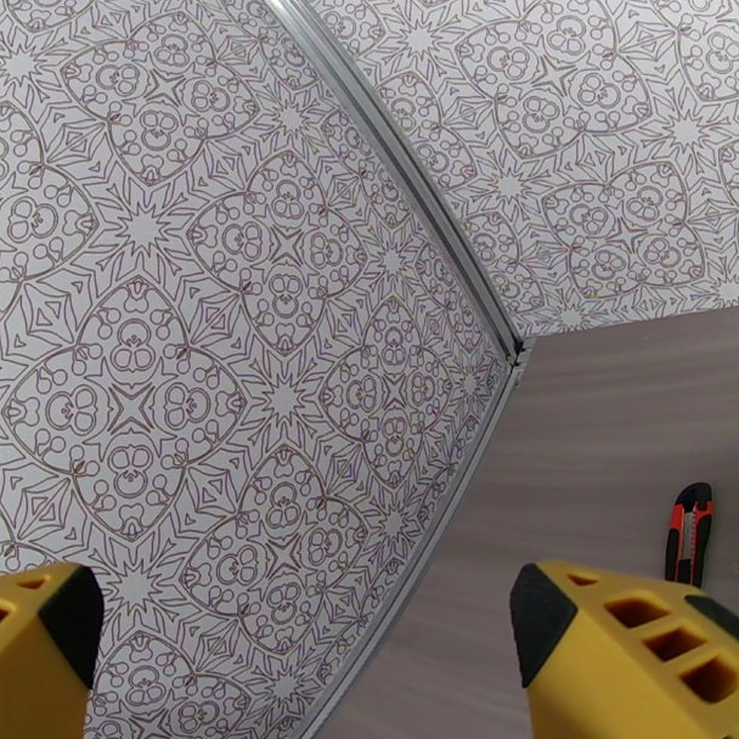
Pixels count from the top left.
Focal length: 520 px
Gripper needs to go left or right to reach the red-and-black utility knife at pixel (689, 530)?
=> Right
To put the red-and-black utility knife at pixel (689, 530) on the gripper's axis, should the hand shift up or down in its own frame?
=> Down
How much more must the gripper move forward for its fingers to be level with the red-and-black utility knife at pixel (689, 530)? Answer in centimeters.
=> Approx. 13.8cm
